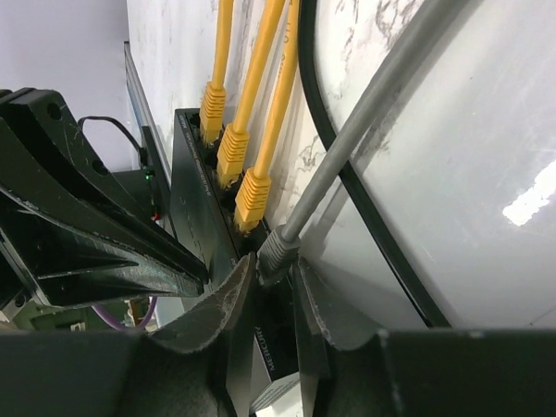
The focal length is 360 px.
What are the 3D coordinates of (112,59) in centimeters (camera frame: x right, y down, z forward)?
(-28.7, -25.8, 62.5)

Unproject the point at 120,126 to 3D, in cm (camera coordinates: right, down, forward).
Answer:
(-21.3, -11.1, 48.9)

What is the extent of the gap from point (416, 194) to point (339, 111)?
38 millimetres

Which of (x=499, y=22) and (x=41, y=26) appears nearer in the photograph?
(x=499, y=22)

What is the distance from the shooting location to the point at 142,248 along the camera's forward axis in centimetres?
17.9

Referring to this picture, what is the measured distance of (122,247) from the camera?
17.5cm

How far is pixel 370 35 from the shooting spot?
0.097 metres

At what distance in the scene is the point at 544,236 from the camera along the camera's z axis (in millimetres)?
65

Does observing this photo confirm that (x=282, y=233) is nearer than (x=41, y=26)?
Yes

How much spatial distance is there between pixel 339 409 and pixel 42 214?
156 millimetres

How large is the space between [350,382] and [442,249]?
5.5cm

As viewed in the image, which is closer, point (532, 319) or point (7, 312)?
point (532, 319)

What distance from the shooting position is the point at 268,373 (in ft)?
0.436

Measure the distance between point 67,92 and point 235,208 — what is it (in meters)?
0.615

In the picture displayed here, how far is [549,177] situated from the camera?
0.207 ft

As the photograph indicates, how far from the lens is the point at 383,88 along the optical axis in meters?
0.087

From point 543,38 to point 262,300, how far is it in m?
0.121

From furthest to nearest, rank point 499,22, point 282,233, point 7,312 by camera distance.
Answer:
point 7,312, point 282,233, point 499,22

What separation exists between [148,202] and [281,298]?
1.050 ft

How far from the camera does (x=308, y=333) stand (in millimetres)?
73

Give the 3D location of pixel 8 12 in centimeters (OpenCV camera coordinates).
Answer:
(-38.6, -28.1, 52.0)

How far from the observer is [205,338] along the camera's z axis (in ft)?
0.225

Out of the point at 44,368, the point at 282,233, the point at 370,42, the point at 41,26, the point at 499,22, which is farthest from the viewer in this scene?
the point at 41,26
